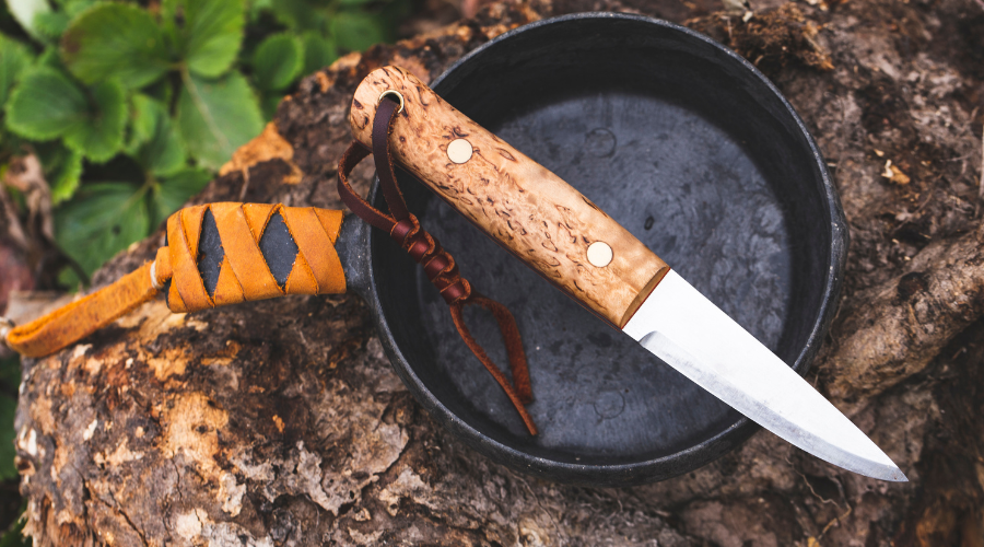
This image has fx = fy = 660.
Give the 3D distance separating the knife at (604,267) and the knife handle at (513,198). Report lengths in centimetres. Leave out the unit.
3.3
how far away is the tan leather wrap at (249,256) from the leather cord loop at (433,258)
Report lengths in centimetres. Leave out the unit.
5.7
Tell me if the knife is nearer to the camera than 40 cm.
Yes.
